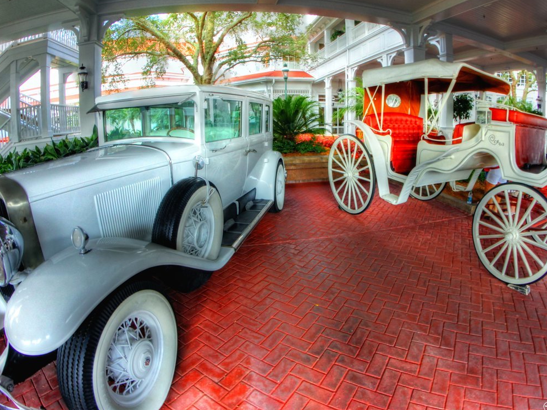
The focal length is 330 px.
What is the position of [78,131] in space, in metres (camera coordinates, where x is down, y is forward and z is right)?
(-2.87, 12.59, -7.58)

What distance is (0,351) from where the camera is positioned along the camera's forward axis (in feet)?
8.13

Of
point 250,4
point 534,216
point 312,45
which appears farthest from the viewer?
point 312,45

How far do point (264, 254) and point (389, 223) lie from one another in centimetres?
235

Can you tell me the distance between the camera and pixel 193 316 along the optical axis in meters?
2.90

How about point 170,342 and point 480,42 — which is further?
point 480,42

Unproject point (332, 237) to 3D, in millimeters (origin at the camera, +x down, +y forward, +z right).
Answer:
(479, 4769, 857)

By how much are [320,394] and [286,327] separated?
72 centimetres

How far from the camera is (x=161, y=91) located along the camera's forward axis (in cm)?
326

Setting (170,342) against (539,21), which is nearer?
(170,342)

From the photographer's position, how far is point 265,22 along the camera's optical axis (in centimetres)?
1329

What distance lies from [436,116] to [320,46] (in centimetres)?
2273

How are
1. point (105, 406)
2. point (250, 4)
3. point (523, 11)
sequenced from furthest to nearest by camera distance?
point (523, 11)
point (250, 4)
point (105, 406)

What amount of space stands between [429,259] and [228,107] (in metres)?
3.07

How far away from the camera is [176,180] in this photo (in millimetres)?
3094

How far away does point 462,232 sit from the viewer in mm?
4929

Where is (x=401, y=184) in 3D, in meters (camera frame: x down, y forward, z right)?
(-0.49, 7.93, 3.05)

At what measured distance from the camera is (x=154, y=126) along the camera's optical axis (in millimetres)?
3461

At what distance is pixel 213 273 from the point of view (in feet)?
12.3

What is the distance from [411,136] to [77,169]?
15.7 feet

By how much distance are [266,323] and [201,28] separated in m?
12.3

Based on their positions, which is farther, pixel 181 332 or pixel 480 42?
pixel 480 42

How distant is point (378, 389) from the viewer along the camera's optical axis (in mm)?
2119
